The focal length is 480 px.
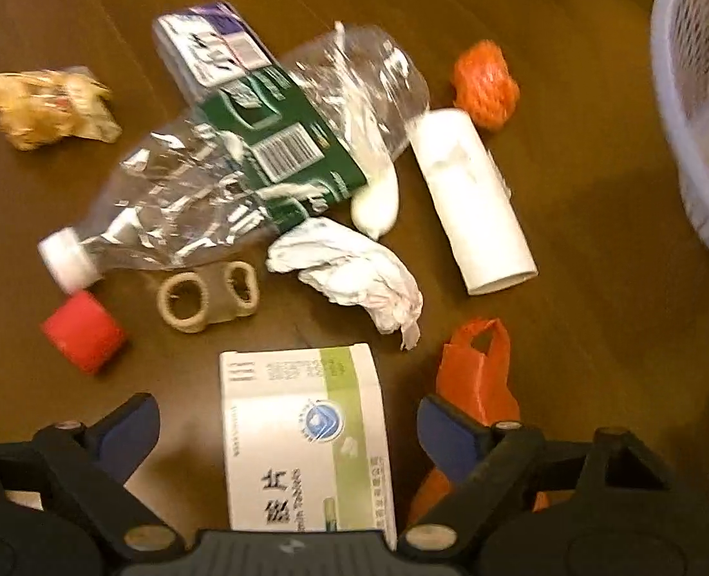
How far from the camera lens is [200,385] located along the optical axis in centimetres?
17.9

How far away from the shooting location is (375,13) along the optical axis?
0.919 feet

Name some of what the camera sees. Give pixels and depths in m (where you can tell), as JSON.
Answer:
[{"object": "orange bag", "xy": [478, 370]}, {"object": "yellow wrapper", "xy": [46, 107], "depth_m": 0.188}, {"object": "crumpled tissue", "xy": [349, 266]}, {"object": "red cap", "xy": [85, 332], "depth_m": 0.162}, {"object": "white tube", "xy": [471, 197], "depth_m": 0.211}, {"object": "purple-white pack", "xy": [208, 41]}]

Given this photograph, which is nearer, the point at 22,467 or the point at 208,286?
the point at 22,467

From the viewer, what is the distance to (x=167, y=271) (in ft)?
0.632

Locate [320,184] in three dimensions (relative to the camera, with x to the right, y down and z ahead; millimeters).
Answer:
(-14, -45, 205)

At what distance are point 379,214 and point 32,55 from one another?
255mm

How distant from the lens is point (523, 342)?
210 mm

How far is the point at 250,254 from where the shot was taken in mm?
202

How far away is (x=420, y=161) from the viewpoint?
228 millimetres

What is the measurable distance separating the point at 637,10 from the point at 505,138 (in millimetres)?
317

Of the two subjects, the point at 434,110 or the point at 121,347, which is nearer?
the point at 121,347

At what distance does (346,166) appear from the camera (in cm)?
21.0

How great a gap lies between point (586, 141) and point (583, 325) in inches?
4.88

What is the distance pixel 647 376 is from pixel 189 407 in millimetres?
226

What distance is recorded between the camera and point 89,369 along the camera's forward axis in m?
0.164

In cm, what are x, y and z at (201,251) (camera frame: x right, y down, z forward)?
(-6.3, -1.5, 19.2)

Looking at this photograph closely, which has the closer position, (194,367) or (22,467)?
(22,467)
